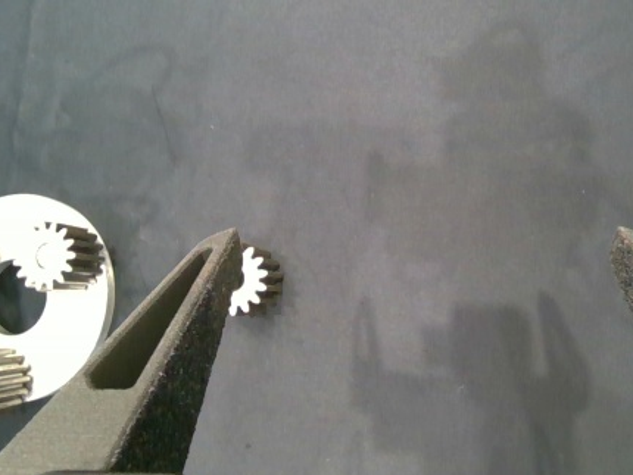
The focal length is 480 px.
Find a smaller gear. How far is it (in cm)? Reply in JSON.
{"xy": [59, 265], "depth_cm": 28.5}
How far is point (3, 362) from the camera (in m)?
0.300
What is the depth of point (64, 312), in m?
0.311
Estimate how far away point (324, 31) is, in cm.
30.9
